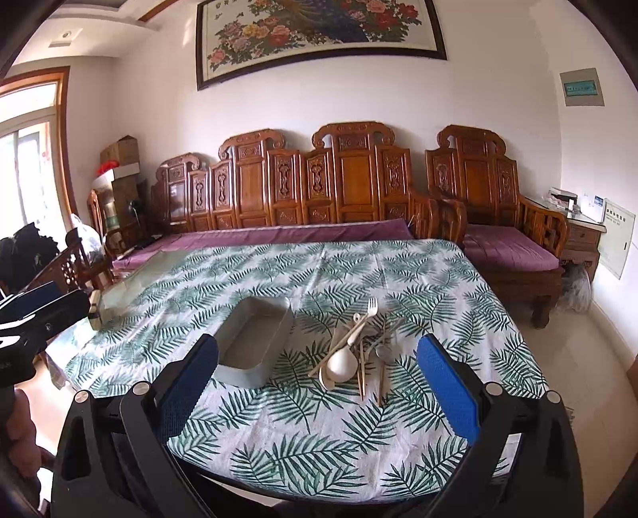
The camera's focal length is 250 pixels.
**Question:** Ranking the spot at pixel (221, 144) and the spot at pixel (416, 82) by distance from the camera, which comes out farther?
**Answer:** spot at pixel (221, 144)

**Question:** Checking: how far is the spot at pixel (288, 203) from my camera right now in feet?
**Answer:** 5.1

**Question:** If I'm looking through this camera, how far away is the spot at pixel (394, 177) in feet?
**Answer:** 4.6

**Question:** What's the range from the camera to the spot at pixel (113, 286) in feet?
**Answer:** 2.6

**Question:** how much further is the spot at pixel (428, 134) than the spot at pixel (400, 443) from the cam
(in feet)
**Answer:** 3.4

